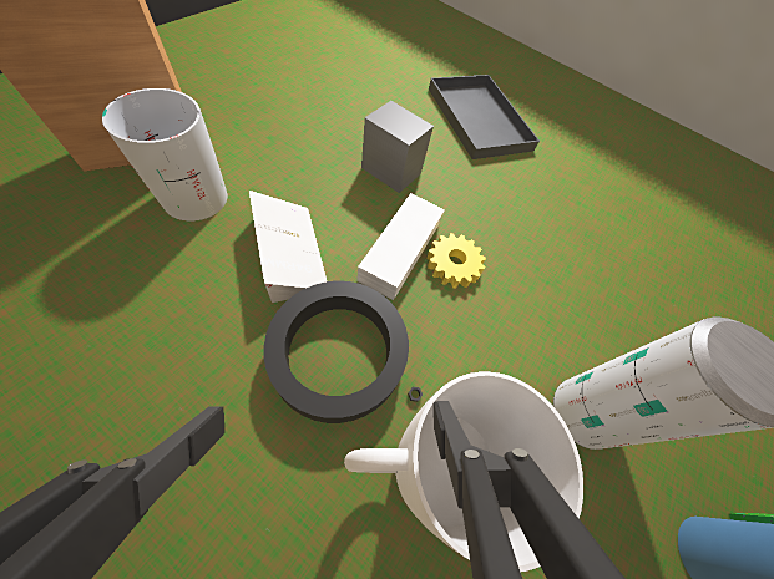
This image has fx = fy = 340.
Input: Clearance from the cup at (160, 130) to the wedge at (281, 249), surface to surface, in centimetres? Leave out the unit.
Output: 3.0
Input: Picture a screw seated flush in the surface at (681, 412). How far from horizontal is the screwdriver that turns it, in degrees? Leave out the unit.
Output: 0
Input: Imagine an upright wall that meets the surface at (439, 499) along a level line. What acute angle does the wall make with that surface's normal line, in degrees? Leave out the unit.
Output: 0
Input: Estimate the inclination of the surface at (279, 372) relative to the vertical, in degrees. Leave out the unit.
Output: 90
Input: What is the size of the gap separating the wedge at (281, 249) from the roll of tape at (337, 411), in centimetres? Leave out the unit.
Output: 0.4
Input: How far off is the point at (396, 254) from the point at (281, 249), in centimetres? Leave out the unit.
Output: 9.7
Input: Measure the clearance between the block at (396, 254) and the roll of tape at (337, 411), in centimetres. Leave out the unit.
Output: 1.2
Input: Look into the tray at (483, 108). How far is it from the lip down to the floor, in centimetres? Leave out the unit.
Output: 1.4
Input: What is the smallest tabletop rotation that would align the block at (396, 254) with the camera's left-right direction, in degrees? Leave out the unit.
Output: 62
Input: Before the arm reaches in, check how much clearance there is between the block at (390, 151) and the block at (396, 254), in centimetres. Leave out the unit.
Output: 2.4
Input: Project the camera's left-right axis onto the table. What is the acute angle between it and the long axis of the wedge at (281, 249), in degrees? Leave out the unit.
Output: 72
